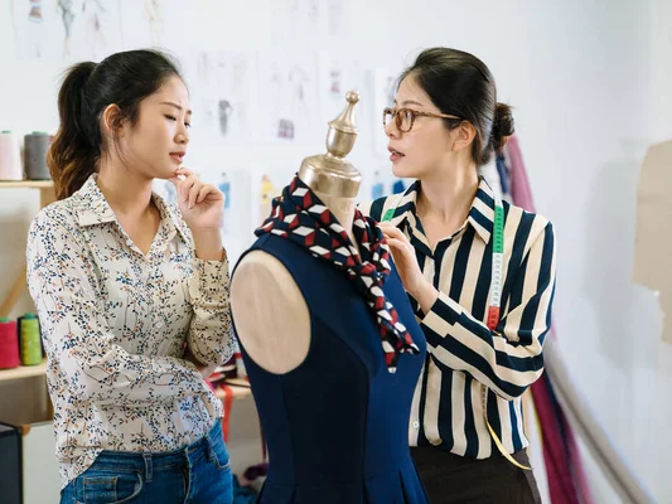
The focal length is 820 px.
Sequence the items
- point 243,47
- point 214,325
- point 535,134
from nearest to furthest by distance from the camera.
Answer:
point 214,325 → point 243,47 → point 535,134

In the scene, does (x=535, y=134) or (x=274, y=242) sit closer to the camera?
(x=274, y=242)

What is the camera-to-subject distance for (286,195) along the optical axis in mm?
1176

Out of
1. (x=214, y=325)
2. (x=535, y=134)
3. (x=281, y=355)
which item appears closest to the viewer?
(x=281, y=355)

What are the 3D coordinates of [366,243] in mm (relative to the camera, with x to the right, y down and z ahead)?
(45, -12, 1227)

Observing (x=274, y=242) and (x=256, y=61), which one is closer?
(x=274, y=242)

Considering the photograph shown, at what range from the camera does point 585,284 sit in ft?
13.7

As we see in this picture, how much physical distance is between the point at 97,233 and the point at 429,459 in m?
0.78

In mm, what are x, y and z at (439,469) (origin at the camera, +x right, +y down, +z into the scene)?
(205, 431, 1619)

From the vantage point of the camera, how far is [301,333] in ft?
3.61

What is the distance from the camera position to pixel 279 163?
11.1ft

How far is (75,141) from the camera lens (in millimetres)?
1695

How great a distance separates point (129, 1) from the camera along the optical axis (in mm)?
3008

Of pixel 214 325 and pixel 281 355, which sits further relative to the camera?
pixel 214 325

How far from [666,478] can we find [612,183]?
160cm

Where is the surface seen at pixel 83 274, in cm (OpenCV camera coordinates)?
(-45, 4, 148)

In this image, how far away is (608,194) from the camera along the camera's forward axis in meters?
4.25

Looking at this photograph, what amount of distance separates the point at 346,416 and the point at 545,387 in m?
2.84

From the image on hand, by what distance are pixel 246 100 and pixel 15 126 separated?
2.92 ft

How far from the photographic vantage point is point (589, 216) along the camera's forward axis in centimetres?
419

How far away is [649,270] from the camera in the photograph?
3.15 m

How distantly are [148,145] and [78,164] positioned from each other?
225 millimetres

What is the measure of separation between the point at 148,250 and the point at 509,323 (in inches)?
28.6
